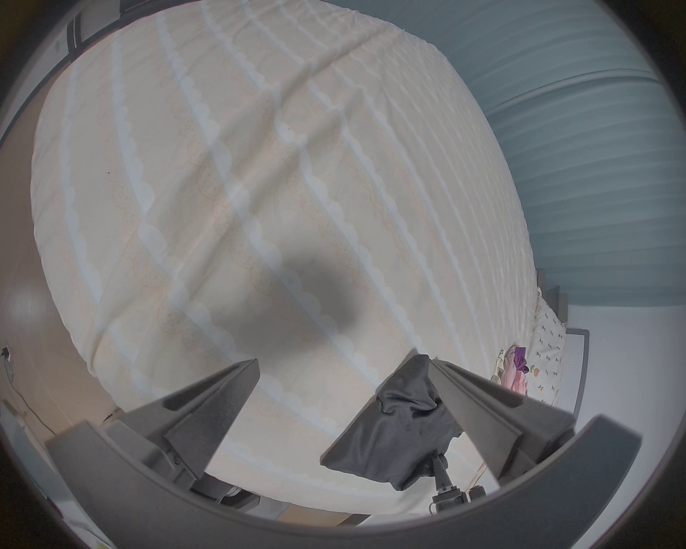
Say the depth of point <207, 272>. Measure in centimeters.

12.4 centimeters

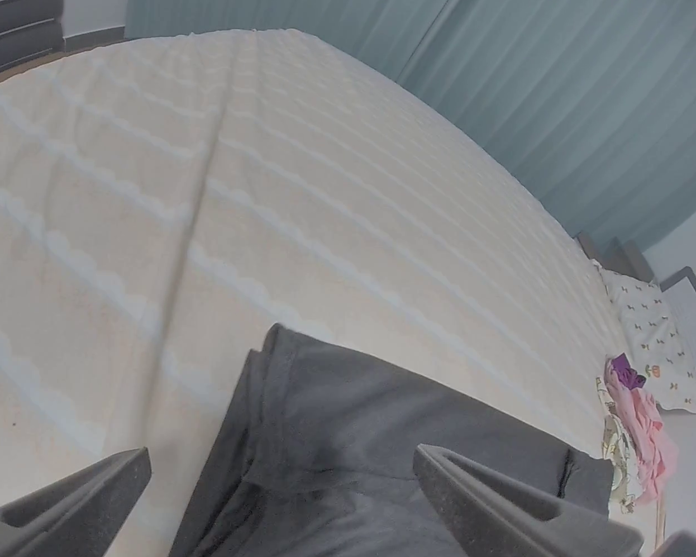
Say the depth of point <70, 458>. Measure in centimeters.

8.3 centimeters

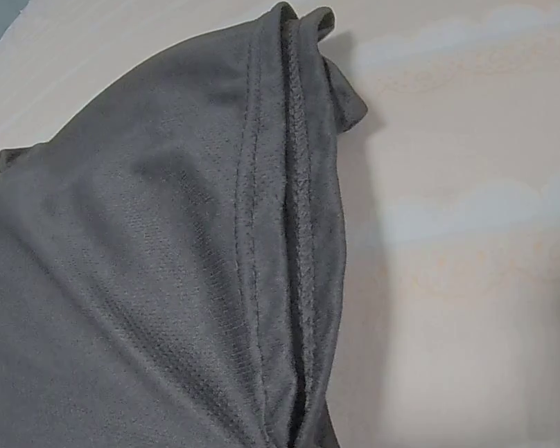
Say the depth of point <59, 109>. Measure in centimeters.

29.1 centimeters

